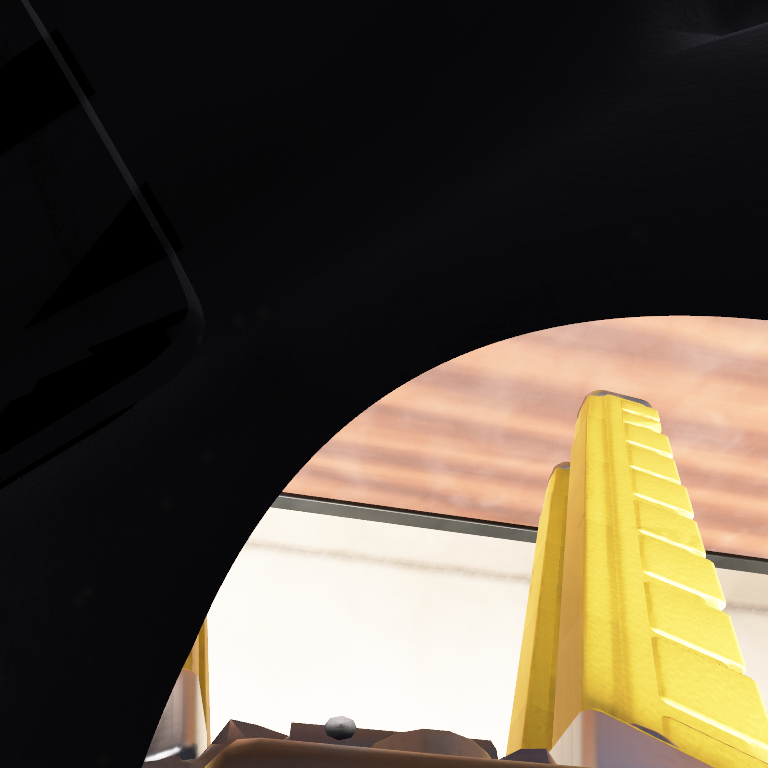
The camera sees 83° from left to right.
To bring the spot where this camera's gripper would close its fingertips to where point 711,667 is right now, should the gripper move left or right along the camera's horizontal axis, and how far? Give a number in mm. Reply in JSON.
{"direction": "right", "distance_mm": 47}

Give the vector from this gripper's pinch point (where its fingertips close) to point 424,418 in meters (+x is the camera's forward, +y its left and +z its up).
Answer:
(0.207, -0.033, -0.017)

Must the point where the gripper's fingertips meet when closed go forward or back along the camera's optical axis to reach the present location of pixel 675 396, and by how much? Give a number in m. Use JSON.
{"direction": "forward", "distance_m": 0.190}

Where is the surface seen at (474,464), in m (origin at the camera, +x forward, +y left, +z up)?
(0.376, -0.079, -0.070)

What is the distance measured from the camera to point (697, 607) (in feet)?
0.231

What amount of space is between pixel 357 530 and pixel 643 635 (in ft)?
5.129

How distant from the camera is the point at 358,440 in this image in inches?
14.41

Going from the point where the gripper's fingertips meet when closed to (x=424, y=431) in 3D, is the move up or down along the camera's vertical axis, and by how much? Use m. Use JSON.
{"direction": "down", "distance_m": 0.028}

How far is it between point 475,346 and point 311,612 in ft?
5.232

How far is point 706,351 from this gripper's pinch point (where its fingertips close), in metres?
0.294

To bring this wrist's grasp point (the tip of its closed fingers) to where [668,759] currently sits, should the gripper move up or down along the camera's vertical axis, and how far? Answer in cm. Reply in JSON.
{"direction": "down", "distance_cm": 3.2}

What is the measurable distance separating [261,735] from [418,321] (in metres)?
0.054

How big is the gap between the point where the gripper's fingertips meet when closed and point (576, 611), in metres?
0.085

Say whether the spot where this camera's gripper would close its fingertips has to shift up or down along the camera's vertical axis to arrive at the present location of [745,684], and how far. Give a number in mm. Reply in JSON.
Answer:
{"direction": "down", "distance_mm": 31}

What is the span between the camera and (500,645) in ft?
4.645

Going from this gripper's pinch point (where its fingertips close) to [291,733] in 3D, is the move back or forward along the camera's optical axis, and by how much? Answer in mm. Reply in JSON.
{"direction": "back", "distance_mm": 97}

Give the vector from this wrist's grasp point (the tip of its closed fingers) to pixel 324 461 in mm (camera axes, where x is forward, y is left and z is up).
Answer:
(232, 52, -57)

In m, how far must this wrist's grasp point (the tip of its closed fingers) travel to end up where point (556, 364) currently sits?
0.223

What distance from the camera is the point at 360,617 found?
1.420 meters

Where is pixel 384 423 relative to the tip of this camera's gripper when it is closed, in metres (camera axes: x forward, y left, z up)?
(0.210, 0.000, -0.022)
